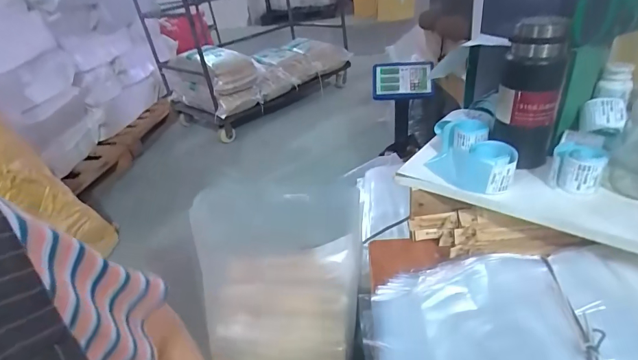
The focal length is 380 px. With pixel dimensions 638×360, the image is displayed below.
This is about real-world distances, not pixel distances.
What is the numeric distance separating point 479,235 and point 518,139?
155mm

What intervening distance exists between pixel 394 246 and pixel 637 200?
0.34m

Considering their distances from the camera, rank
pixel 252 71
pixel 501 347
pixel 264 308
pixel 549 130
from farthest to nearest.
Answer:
pixel 252 71
pixel 264 308
pixel 549 130
pixel 501 347

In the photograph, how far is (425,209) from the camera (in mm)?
625

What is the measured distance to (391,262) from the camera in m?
0.62

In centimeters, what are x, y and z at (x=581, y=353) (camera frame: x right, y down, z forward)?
(28.2, 18.6, 40.9)

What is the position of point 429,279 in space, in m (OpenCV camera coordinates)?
(0.162, 0.147, 0.562)

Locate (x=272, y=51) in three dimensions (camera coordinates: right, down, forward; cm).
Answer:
(-30.5, -84.2, 250.6)

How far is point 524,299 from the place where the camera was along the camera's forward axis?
464 mm

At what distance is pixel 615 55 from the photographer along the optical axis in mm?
604

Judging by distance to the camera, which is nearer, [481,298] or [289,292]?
[481,298]

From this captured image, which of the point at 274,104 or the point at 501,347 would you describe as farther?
the point at 274,104

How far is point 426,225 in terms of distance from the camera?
64.4 centimetres

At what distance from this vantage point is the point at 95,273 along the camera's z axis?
235 millimetres

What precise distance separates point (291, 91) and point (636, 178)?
1.99 metres

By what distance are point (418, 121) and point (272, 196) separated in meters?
1.26

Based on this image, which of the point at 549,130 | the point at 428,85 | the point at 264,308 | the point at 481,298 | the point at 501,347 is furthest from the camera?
the point at 428,85

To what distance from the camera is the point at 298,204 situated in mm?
683

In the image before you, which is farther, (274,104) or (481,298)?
(274,104)

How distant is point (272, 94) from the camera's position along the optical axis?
2.37m

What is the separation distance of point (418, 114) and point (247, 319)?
1.36 meters

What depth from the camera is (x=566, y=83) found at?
0.54 meters

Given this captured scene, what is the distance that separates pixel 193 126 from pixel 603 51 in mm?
2252
